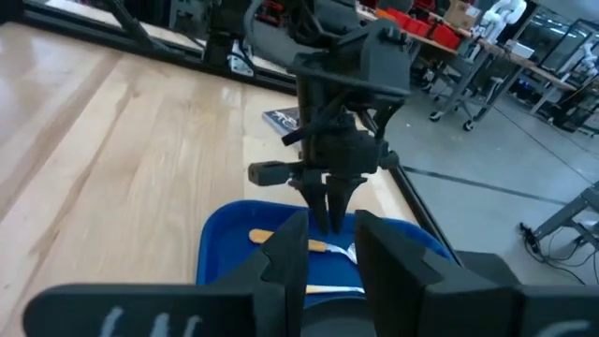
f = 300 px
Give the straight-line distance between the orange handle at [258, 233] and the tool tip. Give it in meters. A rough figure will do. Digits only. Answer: 0.28
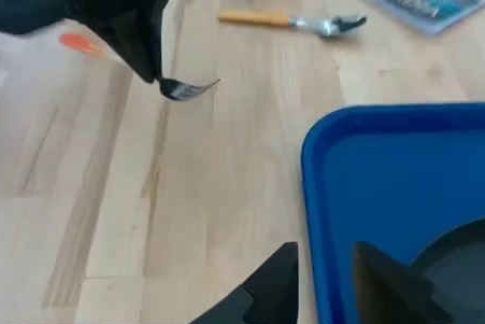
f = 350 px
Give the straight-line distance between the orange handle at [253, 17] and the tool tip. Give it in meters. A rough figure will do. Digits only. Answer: 0.42
